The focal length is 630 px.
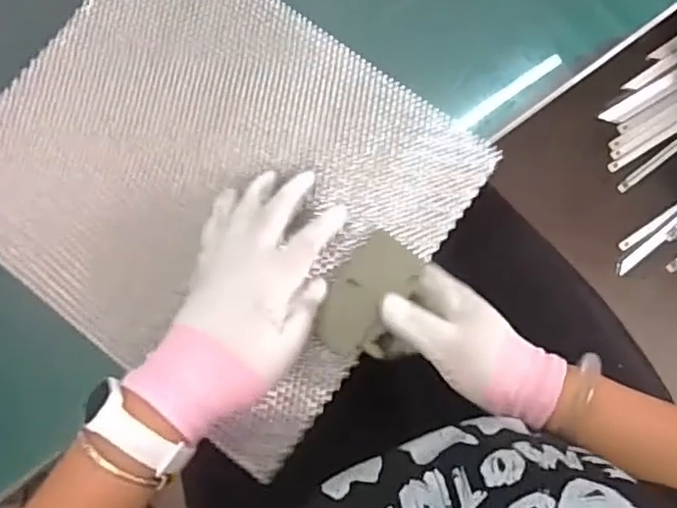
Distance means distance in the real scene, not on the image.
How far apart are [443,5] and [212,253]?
0.773m

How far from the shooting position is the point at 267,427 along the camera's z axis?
1.453ft

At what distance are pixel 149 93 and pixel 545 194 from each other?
30.32 inches

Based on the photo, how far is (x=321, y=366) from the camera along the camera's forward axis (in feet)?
1.468

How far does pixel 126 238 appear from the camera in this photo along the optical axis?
0.486 metres

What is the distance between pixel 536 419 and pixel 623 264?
0.953 ft

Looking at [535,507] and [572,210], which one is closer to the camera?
[535,507]

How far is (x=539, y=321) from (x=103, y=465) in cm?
30.7

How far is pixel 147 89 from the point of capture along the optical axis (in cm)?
49.9

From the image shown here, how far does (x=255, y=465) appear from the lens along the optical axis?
0.440m

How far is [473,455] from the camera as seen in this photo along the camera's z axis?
0.331 meters

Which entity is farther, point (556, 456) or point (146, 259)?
point (146, 259)

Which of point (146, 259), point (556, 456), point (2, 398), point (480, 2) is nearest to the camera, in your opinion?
point (556, 456)

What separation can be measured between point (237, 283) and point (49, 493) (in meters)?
0.147

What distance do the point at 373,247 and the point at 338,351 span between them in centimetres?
7.5

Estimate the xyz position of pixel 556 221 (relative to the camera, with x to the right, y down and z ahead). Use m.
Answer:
(0.386, -0.058, 1.081)

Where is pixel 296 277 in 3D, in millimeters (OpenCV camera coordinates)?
(-26, 14, 420)

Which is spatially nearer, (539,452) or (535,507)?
(535,507)

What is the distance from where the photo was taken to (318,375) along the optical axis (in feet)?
1.466

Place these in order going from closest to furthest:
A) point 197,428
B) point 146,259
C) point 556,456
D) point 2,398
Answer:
point 556,456, point 197,428, point 146,259, point 2,398

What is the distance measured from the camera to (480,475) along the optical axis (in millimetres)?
312

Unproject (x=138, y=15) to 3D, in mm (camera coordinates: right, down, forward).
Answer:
(-154, -186, 494)

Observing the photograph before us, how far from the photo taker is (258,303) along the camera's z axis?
0.408 m
